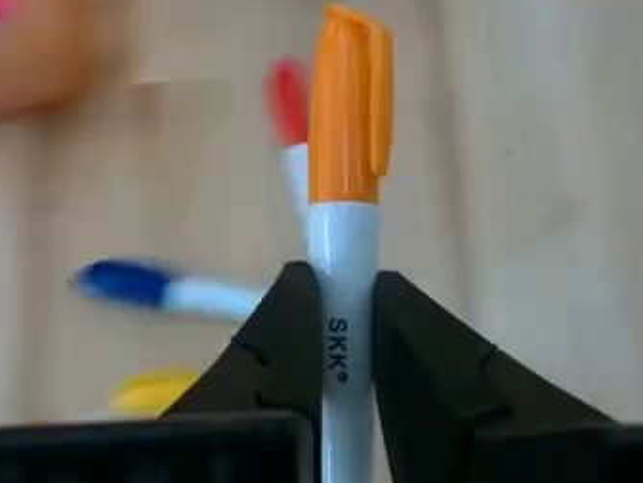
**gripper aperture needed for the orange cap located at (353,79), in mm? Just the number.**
13

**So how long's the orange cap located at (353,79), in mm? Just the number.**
32

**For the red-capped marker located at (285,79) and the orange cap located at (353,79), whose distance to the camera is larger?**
red-capped marker

